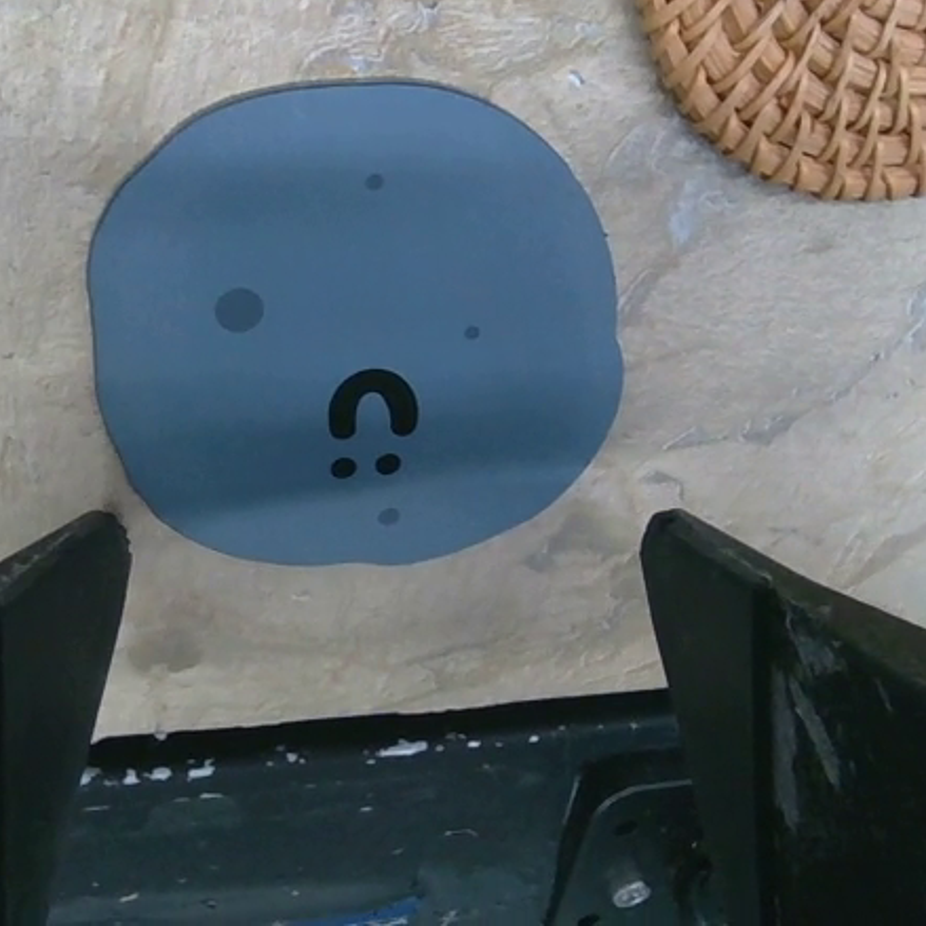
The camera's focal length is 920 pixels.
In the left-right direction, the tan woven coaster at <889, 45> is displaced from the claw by seventy millimetres right.
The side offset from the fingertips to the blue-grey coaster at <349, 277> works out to five millimetres left.
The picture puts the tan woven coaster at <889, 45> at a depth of one hundred twenty-six millimetres.
